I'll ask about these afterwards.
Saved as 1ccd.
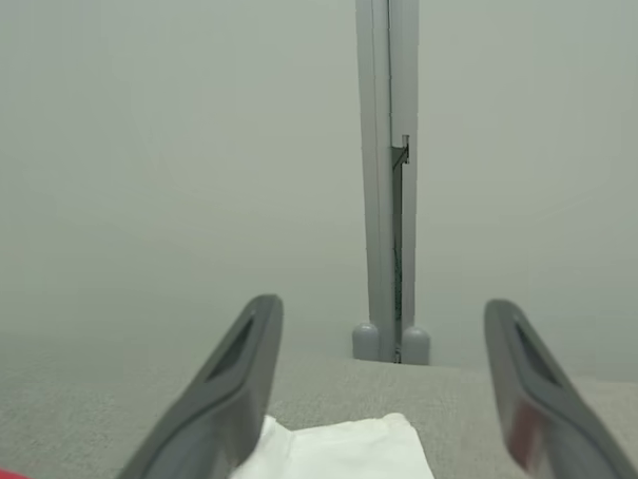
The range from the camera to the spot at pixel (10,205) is 83.5 cm.
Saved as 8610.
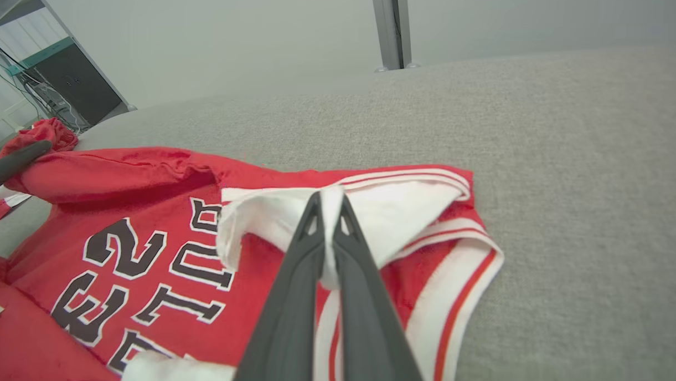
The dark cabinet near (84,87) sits 164.5 cm from the camera.
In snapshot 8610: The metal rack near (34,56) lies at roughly 138.6 cm from the camera.
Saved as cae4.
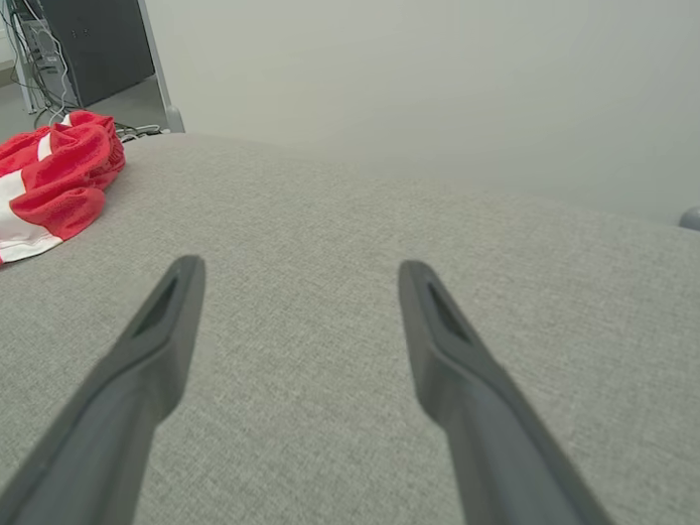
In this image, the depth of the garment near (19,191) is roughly 36.7 cm.
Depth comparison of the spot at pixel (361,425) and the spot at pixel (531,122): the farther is the spot at pixel (531,122).
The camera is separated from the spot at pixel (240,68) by 87.2 cm.
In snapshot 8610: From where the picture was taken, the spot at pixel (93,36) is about 77.9 cm away.
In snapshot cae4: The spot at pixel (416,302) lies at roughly 9.5 cm from the camera.
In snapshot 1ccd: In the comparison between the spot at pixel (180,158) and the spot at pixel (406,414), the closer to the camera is the spot at pixel (406,414).
